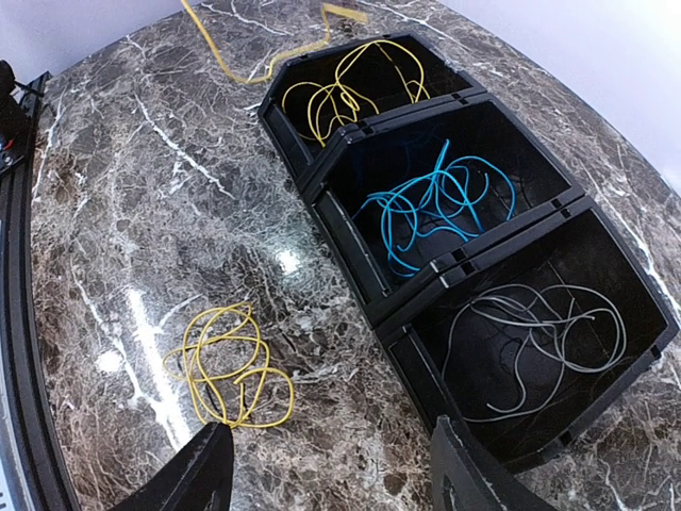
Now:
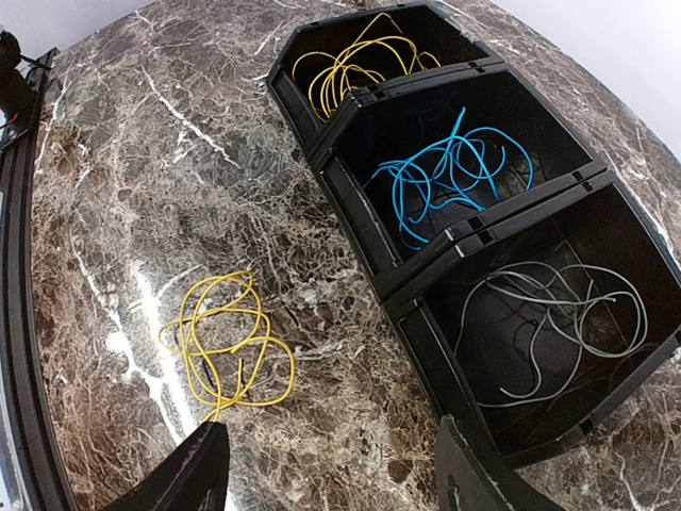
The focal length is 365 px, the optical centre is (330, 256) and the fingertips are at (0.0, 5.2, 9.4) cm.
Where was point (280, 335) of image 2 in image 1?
[278, 361]
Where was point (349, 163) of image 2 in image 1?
[340, 196]
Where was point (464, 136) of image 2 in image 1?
[449, 165]
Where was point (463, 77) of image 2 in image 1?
[447, 109]
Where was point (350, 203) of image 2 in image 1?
[341, 235]
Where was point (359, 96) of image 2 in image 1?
[348, 133]
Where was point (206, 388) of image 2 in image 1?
[210, 411]
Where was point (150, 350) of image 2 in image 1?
[155, 377]
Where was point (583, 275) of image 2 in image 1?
[565, 293]
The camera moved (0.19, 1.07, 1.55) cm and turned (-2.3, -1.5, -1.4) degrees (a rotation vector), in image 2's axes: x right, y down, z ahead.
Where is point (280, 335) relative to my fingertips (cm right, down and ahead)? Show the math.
In image 1: (278, 361)
Lens distortion: small
With the camera's turn undone = (278, 361) rotated by (2.3, 1.5, 1.4) degrees = (286, 344)
Shift in y = 344 − 335 = 9 px, too small to triangulate
Depth by eye ≈ 24.4 cm
Right of the camera = (x − centre x) × depth / focal length = (280 − 330) × 24.4 / 365 = -3.3 cm
Down from the camera = (y − centre y) × depth / focal length = (335 − 256) × 24.4 / 365 = 5.3 cm
From the fingertips = (right, down, depth) − fingertips = (-3.3, 5.3, 24.4) − (0.0, 5.2, 9.4) = (-3.3, 0.1, 15.0) cm
Between the fingers? no
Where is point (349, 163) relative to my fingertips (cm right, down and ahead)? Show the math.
In image 1: (340, 196)
Lens distortion: too large to triangulate
Depth by eye ≈ 26.9 cm
Right of the camera = (x − centre x) × depth / focal length = (349 − 330) × 26.9 / 365 = 1.4 cm
Down from the camera = (y − centre y) × depth / focal length = (163 − 256) × 26.9 / 365 = -6.9 cm
From the fingertips = (right, down, depth) − fingertips = (1.4, -6.9, 26.9) − (0.0, 5.2, 9.4) = (1.4, -12.1, 17.5) cm
Between the fingers? no
